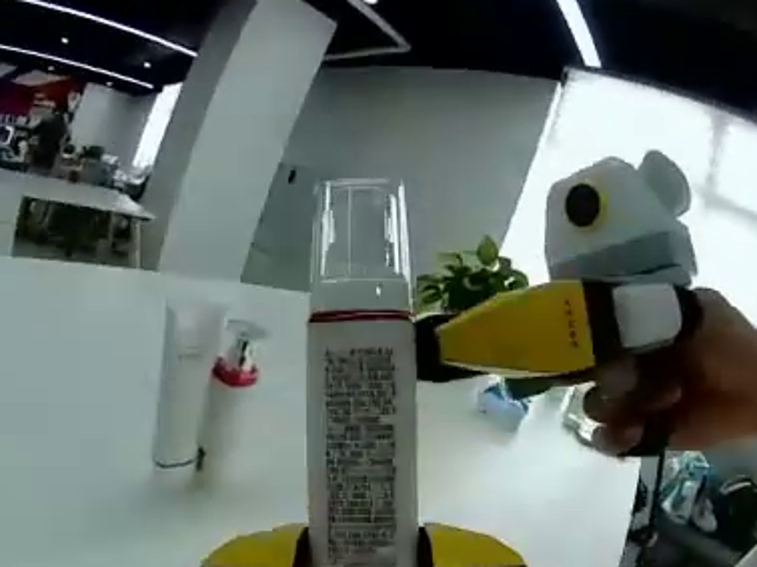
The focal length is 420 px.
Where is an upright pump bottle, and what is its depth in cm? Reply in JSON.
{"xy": [361, 425], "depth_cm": 9.9}
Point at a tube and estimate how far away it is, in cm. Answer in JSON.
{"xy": [183, 387], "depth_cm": 33.6}
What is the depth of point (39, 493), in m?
0.266
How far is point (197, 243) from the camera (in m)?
2.647
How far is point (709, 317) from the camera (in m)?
0.143
